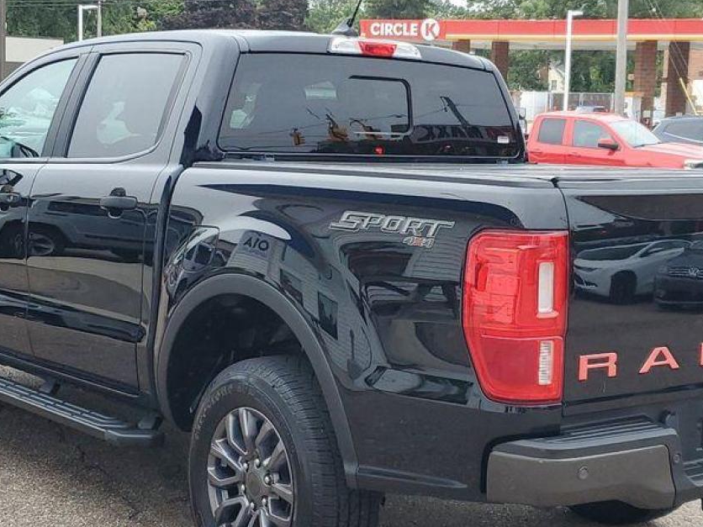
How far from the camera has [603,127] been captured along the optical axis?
19522 mm

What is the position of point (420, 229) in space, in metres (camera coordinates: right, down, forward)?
(0.19, -0.10, 3.47)

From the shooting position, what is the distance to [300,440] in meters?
3.75

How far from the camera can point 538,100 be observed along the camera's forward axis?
54.7 m

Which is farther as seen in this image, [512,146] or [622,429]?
[512,146]

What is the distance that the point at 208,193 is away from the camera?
169 inches

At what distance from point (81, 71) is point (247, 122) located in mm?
993

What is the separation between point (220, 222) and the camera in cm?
417

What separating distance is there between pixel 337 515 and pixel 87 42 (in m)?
2.58

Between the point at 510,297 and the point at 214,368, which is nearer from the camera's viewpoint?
the point at 510,297

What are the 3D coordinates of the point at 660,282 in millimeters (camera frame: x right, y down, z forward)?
(878, 55, 3494)

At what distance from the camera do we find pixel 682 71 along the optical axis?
57.0 meters

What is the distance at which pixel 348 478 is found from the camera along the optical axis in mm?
3636

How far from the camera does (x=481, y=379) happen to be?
3.32 meters

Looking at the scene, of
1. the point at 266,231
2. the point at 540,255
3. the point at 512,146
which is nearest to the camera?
the point at 540,255

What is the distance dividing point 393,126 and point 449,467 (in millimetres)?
2064

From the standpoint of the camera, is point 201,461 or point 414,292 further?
point 201,461

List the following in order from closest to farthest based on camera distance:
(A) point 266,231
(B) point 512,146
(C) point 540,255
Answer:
(C) point 540,255
(A) point 266,231
(B) point 512,146

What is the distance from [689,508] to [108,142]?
9.30 feet

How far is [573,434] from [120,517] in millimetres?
2271

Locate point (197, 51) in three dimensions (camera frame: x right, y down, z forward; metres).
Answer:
(-0.58, -0.80, 4.75)

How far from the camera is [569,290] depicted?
3307 mm

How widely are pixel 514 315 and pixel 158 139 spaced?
1.94 meters
